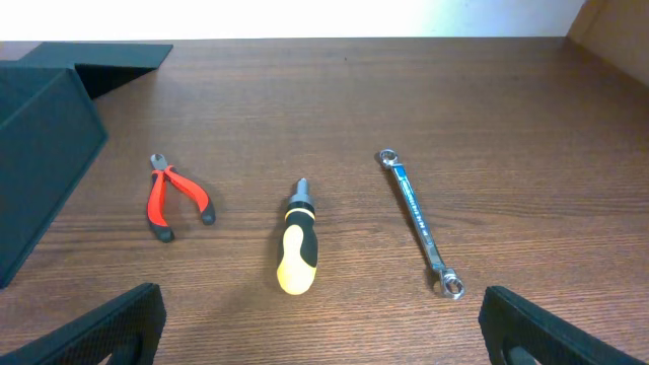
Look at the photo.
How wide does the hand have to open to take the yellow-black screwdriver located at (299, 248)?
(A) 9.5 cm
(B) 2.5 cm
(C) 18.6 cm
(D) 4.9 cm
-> (B) 2.5 cm
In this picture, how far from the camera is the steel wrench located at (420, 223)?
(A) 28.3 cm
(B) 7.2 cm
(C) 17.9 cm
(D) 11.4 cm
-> (A) 28.3 cm
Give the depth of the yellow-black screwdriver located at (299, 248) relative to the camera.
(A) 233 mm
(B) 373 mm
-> (A) 233 mm
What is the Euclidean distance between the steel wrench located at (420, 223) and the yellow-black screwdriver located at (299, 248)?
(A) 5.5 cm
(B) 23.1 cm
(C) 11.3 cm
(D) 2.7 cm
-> (C) 11.3 cm
